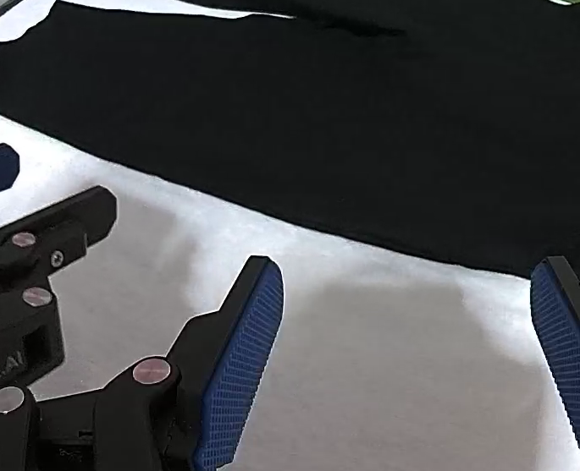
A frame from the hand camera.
In camera coordinates, the point at <33, 207> has a depth of 0.30m.
The real-world distance between the point at <466, 23> and the point at <563, 435> is approximately 0.35m.
Straight-line distance, the point at <499, 51> to the point at <287, 358>: 0.29m.
Measured from the camera, the point at <287, 358> is 0.24m away.
Between the point at <466, 23> and the point at <560, 434>, the one more in the foreground is the point at <560, 434>.
Behind the point at <13, 331>, at a greater camera distance, sits the point at <563, 435>, by 0.10m.
In camera coordinates, the point at <499, 51> has a depth of 0.37m.
